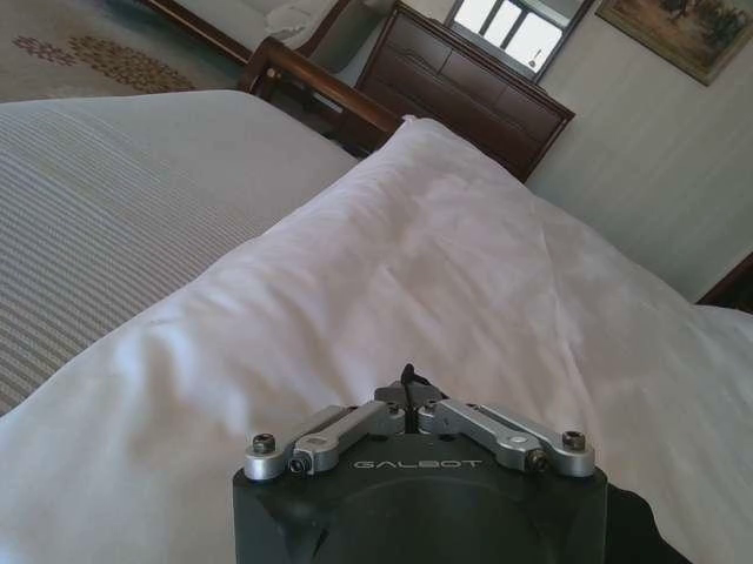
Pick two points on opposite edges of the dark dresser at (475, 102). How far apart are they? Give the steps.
Actual span ≈ 112.6 cm
Opposite edges: (377, 43), (548, 146)
Span in the image = sqrt((548 - 377)^2 + (146 - 43)^2) = 200 px
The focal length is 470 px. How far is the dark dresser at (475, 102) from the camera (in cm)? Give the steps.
Depth = focal length * actual span / span in the image = 470 * 112.6 / 200 = 264.6 cm
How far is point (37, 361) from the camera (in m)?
0.379
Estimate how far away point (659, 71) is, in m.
2.755
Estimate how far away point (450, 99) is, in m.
2.624
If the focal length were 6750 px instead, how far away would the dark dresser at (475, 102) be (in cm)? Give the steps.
Depth = focal length * actual span / span in the image = 6750 * 112.6 / 200 = 3800.2 cm
